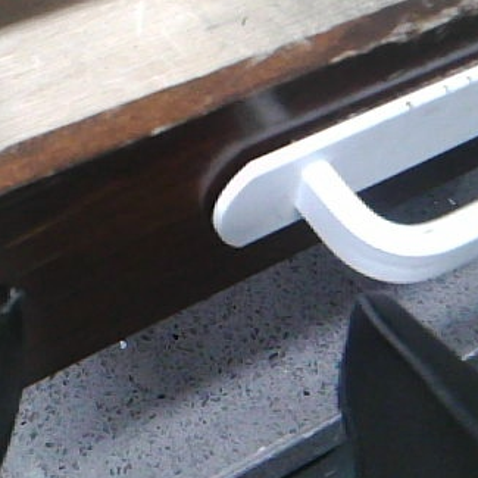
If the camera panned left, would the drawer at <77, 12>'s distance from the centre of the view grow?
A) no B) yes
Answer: A)
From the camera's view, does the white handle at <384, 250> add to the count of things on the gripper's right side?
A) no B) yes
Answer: B)
